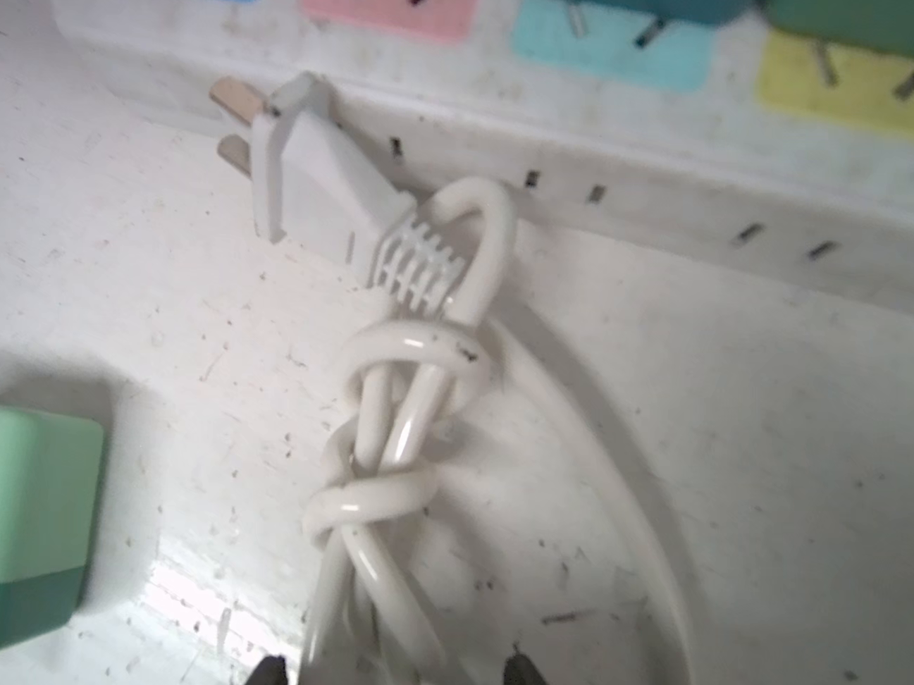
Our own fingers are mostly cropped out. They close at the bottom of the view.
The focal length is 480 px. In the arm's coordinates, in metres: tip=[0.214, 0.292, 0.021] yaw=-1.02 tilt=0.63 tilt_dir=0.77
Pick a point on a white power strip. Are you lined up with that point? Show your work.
White power strip: pixel (904, 225)
Going straight down, the gripper lands at: (397, 666)
Gap right in the image ≈ 0.089 m
Gap up in the image ≈ 0.076 m
Image right, in the arm's axes = (cos(yaw), sin(yaw)) = (cos(-1.02), sin(-1.02)) = (0.523, -0.852)
Image up, in the arm's axes = (-sin(yaw), cos(yaw)) = (0.852, 0.523)
Move = gap right × image right + gap up × image up = 0.089 × (0.523, -0.852) + 0.076 × (0.852, 0.523) = (0.111, -0.036) m
Goal = tip + move = (0.214, 0.292) + (0.111, -0.036) = (0.325, 0.256) m
Length of the move = √(0.111² + (-0.036)²) = 0.117 m
Lined up (within 0.02 m)? 0.117 ≥ 0.02, so no
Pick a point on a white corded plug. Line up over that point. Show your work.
White corded plug: pixel (326, 199)
Going straight down, the gripper lands at: (397, 666)
Gap right in the image ≈ -0.009 m
Gap up in the image ≈ 0.084 m
Image right, in the arm's axes = (cos(yaw), sin(yaw)) = (cos(-1.02), sin(-1.02)) = (0.523, -0.852)
Image up, in the arm's axes = (-sin(yaw), cos(yaw)) = (0.852, 0.523)
Move = gap right × image right + gap up × image up = -0.009 × (0.523, -0.852) + 0.084 × (0.852, 0.523) = (0.067, 0.052) m
Goal = tip + move = (0.214, 0.292) + (0.067, 0.052) = (0.281, 0.344) m
Length of the move = √(0.067² + 0.052²) = 0.085 m
Lined up to begin with (within 0.02 m)? 0.085 ≥ 0.02, so no
